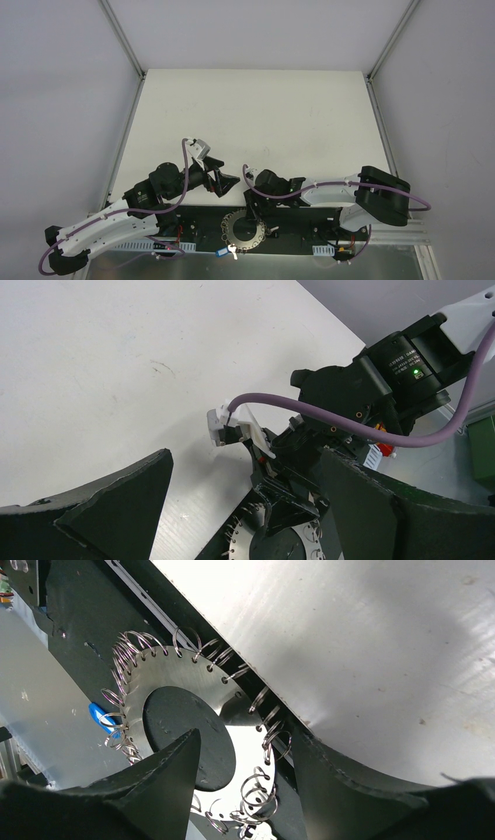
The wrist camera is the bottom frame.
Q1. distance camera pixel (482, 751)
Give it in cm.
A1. Roughly 9.0 cm.

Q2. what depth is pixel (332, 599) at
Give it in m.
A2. Roughly 0.096 m.

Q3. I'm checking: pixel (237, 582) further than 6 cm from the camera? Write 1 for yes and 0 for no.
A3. 1

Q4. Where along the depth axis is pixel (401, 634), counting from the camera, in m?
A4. Roughly 0.089 m.

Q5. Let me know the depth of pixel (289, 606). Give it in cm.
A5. Roughly 10.6 cm.

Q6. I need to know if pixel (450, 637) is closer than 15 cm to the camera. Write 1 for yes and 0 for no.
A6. 1

